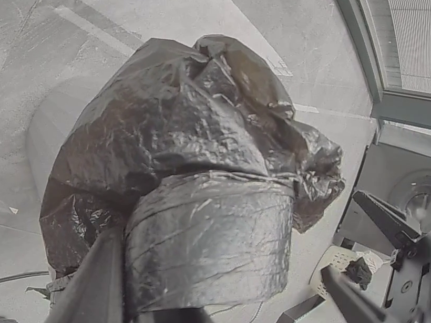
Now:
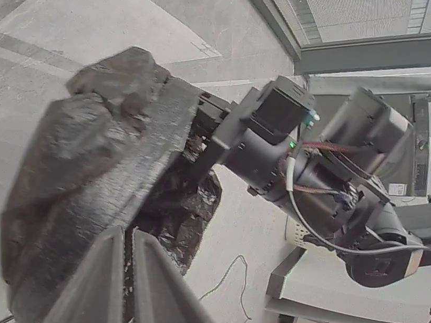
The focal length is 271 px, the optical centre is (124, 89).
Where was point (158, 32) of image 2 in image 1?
[252, 33]
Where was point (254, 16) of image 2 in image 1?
[347, 42]
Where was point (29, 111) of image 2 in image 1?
[110, 77]
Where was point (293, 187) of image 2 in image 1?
moved
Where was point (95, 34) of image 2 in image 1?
[191, 18]
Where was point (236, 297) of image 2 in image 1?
out of view
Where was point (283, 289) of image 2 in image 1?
out of view
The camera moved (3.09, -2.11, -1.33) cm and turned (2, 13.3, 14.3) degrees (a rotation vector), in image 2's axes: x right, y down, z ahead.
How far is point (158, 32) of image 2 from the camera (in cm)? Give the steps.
Match in image 1: (252, 33)
Lens distortion: too large to triangulate
Depth by eye ≈ 63.0 cm
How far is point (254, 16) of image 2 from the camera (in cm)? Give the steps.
Match in image 1: (347, 42)
Lens distortion: too large to triangulate
Depth by eye ≈ 109.8 cm
